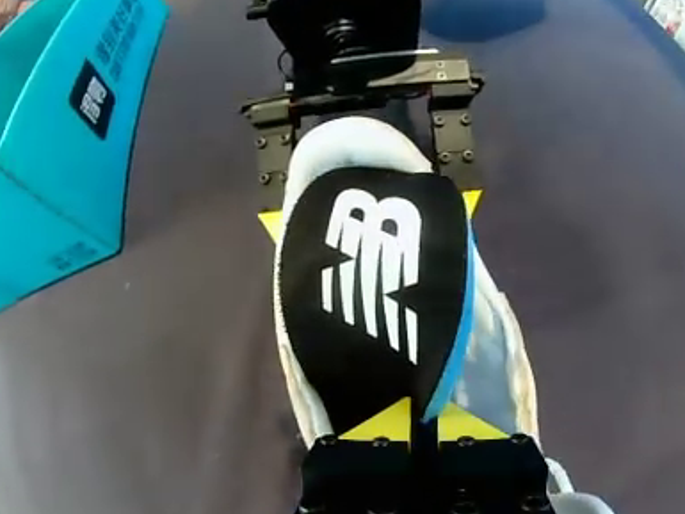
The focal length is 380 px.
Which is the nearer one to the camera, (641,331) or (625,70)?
(641,331)

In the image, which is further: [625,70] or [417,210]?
[625,70]

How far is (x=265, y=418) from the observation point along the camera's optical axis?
0.692 feet

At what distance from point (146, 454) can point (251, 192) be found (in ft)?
0.67

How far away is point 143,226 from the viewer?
0.27 m

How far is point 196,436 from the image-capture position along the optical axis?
0.699 ft

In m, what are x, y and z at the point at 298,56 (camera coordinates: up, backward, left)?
(0.101, -0.172, 0.027)

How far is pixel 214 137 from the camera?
29.1cm

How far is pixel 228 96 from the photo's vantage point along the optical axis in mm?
307

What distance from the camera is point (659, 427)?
0.16 m

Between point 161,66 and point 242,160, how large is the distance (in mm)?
202

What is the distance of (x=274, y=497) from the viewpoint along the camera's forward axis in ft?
0.64

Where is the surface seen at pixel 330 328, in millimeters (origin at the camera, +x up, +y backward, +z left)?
(-20, -104, 4)

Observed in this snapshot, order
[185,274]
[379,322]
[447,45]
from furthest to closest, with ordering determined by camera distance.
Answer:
[447,45]
[185,274]
[379,322]

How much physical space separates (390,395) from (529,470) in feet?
0.14

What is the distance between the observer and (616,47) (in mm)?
279

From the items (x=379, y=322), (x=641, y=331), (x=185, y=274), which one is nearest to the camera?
(x=379, y=322)

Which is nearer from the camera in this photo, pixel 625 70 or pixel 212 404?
pixel 212 404

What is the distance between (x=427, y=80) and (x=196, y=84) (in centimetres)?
25.3

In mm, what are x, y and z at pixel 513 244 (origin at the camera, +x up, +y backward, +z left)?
(8, -224, -109)

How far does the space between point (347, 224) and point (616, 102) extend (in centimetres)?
30.9

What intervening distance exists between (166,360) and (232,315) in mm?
60

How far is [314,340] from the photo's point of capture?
0.11m
